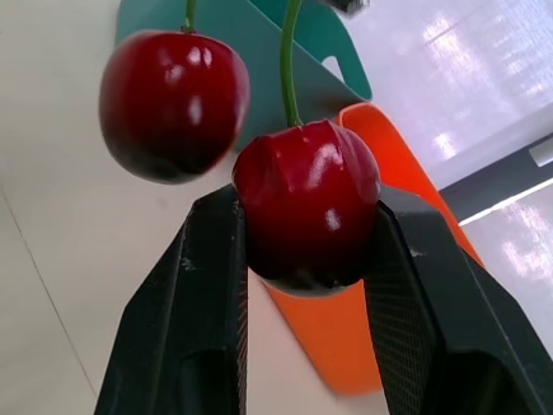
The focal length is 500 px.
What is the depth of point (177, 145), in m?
0.09
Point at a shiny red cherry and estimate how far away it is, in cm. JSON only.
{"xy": [176, 93], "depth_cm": 8.9}
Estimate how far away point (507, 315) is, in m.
0.06
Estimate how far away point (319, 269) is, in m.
0.08
